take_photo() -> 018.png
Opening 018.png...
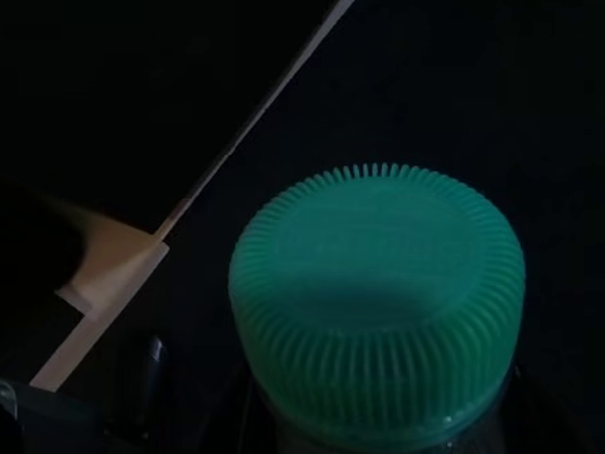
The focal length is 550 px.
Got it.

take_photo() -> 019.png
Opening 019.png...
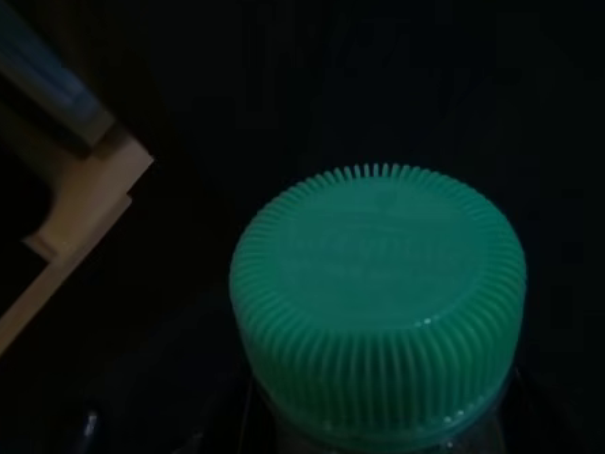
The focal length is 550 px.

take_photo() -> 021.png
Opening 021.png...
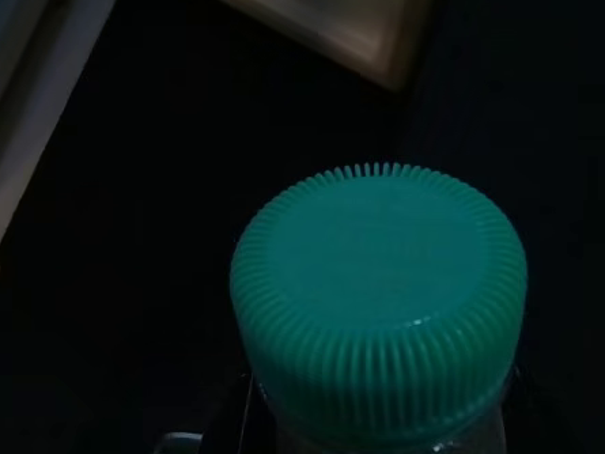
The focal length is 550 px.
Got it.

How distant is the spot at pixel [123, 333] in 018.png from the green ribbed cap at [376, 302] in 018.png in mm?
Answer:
about 599 mm
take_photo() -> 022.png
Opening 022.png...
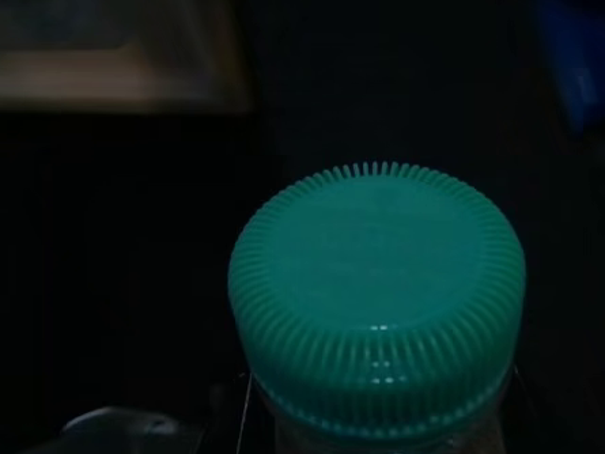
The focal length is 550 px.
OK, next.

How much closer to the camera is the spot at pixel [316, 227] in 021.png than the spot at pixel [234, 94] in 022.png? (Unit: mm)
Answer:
514 mm
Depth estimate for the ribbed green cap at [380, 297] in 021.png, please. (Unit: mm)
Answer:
about 61 mm
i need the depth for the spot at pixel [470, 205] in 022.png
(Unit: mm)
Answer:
about 72 mm
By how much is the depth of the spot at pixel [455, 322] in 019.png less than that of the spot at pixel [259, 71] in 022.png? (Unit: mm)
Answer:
577 mm
